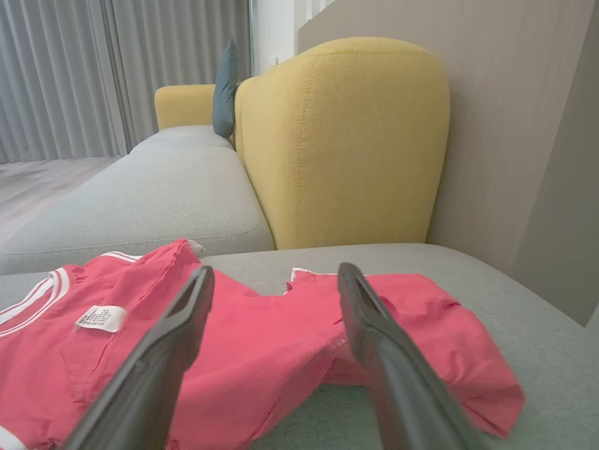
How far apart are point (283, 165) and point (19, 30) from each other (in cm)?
387.3

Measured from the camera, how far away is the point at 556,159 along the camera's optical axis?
17.81 inches

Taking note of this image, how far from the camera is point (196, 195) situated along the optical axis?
2.482 feet

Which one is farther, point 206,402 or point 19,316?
point 19,316

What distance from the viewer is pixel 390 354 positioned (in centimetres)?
7.3

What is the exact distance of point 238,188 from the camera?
883 mm

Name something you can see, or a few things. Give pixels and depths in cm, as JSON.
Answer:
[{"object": "teal cushion", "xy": [226, 88], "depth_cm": 171.7}, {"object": "beige wall", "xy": [527, 124], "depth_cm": 47.7}]

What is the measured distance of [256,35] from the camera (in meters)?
2.976

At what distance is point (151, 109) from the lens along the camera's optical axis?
3316 millimetres

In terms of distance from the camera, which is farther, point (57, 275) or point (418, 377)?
point (57, 275)

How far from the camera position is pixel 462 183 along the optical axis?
23.66 inches

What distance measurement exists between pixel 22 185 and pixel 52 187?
332 millimetres

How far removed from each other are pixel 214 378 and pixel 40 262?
0.582 m

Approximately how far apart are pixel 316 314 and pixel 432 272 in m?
0.259

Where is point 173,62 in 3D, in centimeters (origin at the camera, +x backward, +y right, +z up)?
(-323.3, -131.9, 169.8)

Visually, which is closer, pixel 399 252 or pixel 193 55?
pixel 399 252

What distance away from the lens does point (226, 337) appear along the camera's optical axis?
9.64 inches

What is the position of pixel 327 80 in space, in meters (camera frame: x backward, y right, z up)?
(-0.517, 0.043, 0.231)
